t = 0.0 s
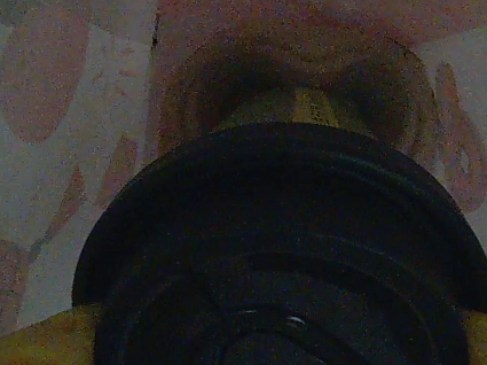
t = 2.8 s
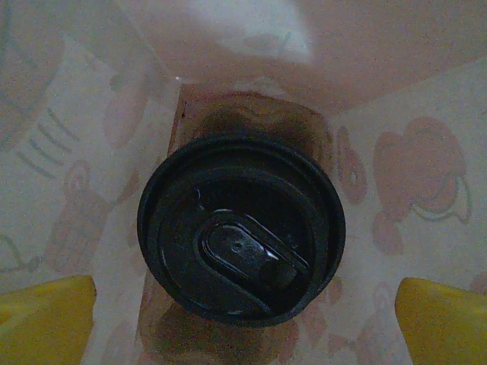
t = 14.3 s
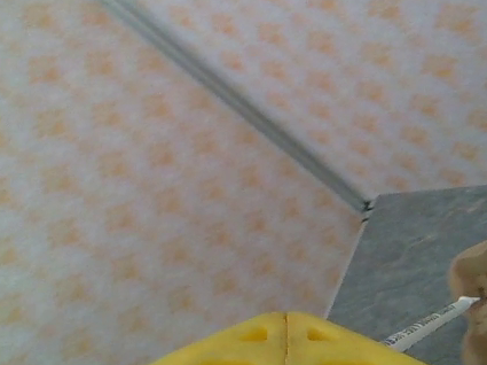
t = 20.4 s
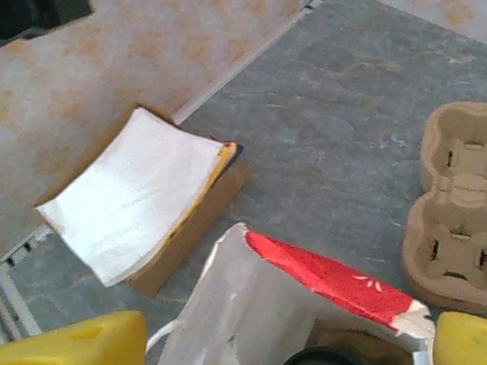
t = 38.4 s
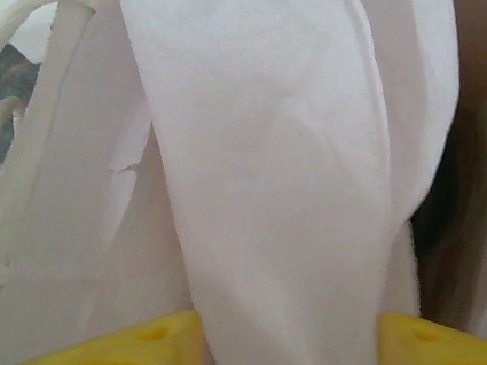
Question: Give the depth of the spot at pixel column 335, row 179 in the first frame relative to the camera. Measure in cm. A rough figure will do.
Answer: 8

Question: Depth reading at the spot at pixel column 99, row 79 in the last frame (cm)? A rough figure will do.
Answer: 13

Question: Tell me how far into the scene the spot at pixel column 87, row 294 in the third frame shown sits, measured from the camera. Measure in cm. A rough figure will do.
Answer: 81

